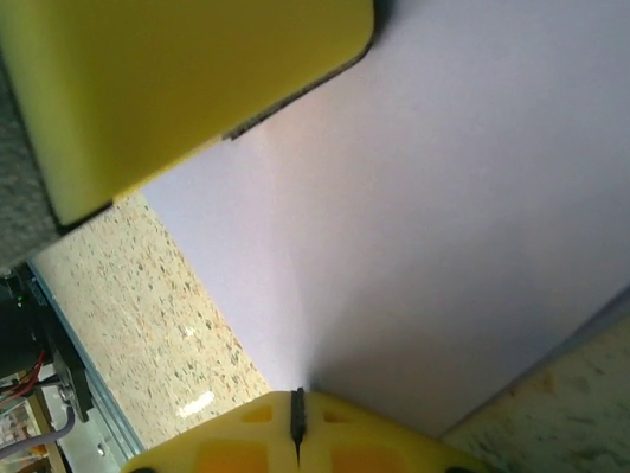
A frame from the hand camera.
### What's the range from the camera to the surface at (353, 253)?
Around 7.2 centimeters.

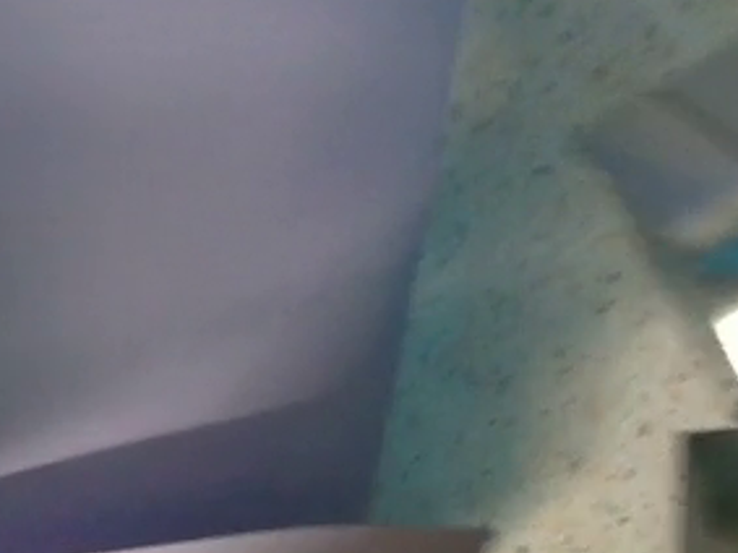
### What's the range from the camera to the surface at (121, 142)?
Around 11.4 centimeters.

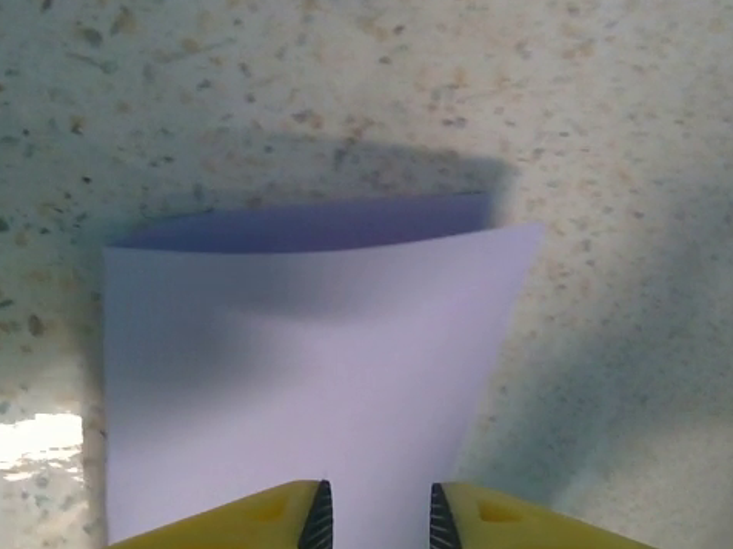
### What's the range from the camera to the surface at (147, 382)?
Around 11.1 centimeters.

